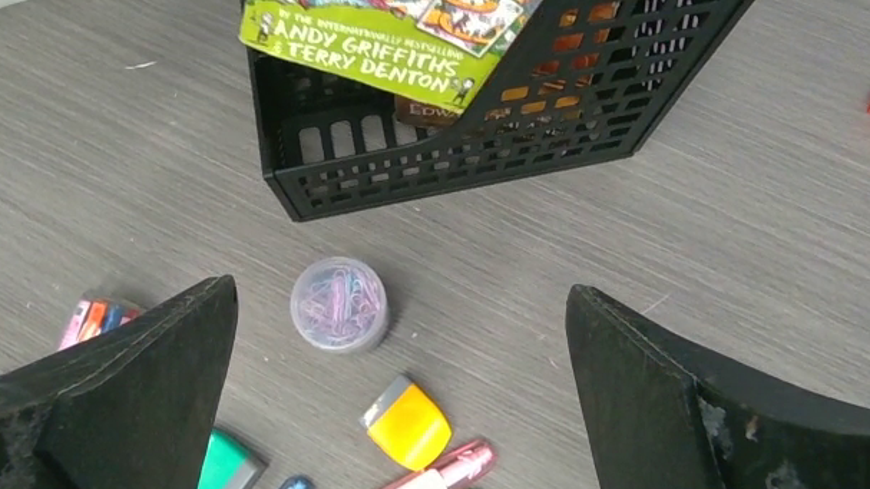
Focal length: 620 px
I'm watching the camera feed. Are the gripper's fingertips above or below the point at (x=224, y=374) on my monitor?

above

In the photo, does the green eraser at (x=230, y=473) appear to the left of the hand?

yes

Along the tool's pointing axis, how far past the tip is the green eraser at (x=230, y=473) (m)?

0.044

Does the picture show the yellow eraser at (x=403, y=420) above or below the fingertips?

below

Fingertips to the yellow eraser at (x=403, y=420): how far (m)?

0.265

